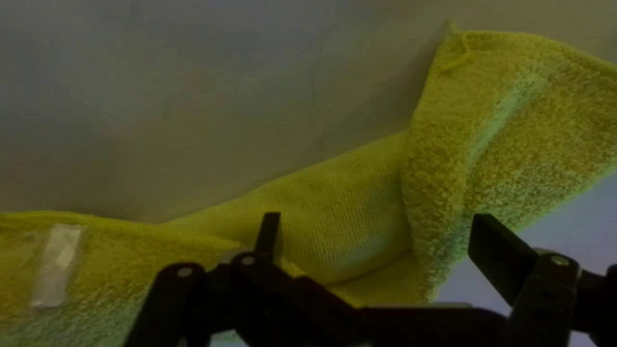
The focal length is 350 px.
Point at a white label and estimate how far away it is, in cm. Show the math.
Pixel: (58, 265)
Endpoints: (41, 262), (71, 270)
Size in pixels = sqrt((71 - 41)**2 + (270 - 262)**2) = 31 px
Real size ~ 1.4 cm
Depth = focal length * real size / size in pixels = 350 * 1.4 / 31 = 15.8 cm
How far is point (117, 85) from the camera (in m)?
0.16
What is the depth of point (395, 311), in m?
0.09
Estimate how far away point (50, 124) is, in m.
0.16
